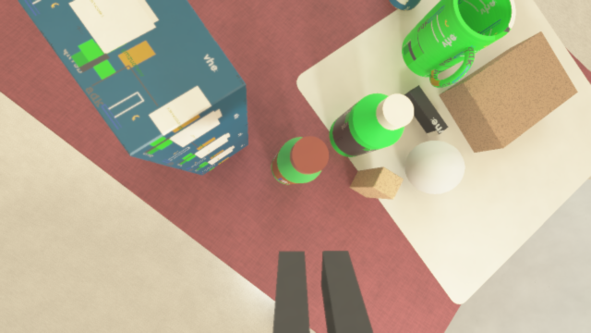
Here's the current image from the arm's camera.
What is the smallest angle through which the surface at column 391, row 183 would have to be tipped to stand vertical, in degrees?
90

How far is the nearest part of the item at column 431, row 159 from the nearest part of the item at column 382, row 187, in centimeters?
3.2

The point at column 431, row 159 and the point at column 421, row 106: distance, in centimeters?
8.4

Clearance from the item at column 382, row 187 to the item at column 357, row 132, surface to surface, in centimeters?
1.9

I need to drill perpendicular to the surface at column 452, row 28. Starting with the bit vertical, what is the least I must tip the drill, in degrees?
90

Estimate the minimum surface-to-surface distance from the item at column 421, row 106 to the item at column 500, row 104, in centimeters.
3.0

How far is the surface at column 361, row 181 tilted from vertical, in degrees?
0

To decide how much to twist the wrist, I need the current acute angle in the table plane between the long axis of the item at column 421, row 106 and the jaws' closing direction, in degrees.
53

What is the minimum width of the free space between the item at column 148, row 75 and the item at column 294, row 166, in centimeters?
3.5

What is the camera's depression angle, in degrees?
79

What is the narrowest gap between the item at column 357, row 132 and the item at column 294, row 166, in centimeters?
4.3

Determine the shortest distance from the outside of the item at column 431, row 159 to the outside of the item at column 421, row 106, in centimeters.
1.7

